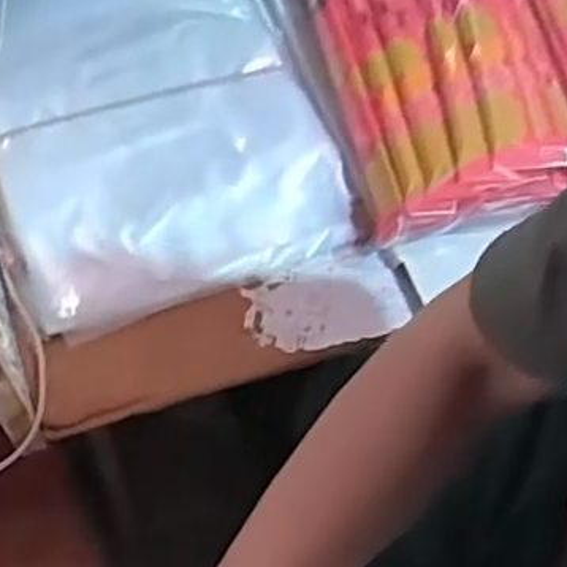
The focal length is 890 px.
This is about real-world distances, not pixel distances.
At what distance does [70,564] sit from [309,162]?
34.1cm

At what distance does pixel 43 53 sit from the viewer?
594 mm

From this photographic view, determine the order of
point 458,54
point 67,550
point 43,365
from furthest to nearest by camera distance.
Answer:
point 67,550 → point 458,54 → point 43,365

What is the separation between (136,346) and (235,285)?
7.2 centimetres

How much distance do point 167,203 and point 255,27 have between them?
146 mm

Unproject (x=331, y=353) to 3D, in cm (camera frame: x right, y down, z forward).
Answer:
(2.8, 4.3, 54.7)

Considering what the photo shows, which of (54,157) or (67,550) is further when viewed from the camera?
(67,550)

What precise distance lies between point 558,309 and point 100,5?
0.412m

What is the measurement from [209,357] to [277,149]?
0.457 feet

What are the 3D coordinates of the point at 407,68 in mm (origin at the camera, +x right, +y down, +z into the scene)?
(71, -125, 577)

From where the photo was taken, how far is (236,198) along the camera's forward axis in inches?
22.43

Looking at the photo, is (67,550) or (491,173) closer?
(491,173)

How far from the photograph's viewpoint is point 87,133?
1.895 ft

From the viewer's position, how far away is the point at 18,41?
0.596 meters

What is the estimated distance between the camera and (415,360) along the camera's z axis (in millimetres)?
389

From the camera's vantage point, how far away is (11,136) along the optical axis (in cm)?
57.9

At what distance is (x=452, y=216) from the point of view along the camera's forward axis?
1.831 feet

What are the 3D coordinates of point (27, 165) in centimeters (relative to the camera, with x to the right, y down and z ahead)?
(-16.4, -7.6, 57.2)

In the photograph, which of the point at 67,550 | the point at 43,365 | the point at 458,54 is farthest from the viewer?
the point at 67,550

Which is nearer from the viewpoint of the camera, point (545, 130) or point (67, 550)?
point (545, 130)

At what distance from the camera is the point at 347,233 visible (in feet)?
1.895

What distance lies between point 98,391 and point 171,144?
0.164 m

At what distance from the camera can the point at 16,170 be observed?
0.572 m
